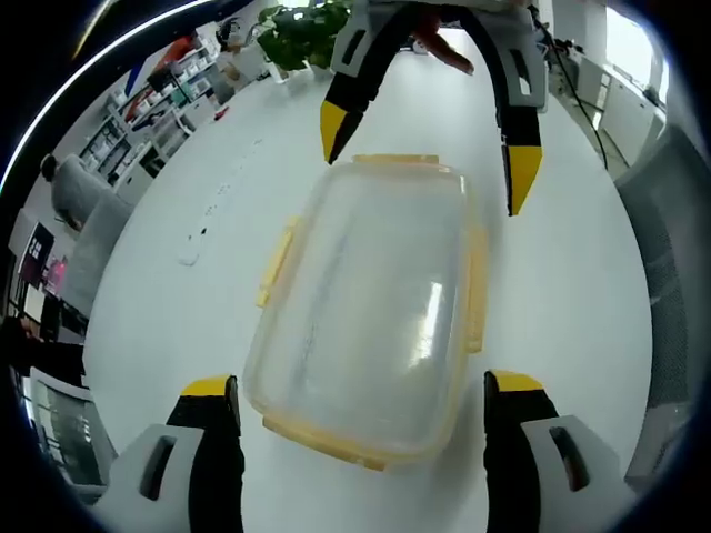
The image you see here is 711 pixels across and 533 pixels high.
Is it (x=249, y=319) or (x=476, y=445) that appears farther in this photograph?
(x=249, y=319)

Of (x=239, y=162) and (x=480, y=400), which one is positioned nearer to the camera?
(x=480, y=400)

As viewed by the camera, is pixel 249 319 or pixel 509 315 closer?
pixel 509 315

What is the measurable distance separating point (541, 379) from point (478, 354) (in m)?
0.061

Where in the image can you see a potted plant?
(300, 33)

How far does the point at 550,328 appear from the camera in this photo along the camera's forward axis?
0.140 m

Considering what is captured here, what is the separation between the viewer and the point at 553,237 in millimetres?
170

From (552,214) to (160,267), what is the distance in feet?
1.826

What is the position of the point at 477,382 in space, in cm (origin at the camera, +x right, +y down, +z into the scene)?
(8.4, 8.2, 14.1)

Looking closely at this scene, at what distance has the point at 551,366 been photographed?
126mm

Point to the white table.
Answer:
(156,322)

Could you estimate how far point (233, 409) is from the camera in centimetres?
7.6

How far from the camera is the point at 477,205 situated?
0.205 metres

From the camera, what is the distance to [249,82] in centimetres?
86.0

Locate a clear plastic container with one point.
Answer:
(367, 300)

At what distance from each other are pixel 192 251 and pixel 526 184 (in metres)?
0.384

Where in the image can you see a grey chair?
(667, 233)

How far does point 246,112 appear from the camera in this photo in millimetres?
527

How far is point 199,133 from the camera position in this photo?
616mm

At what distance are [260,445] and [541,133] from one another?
521 millimetres

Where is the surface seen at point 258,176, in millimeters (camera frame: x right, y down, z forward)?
(-156, -140, 315)
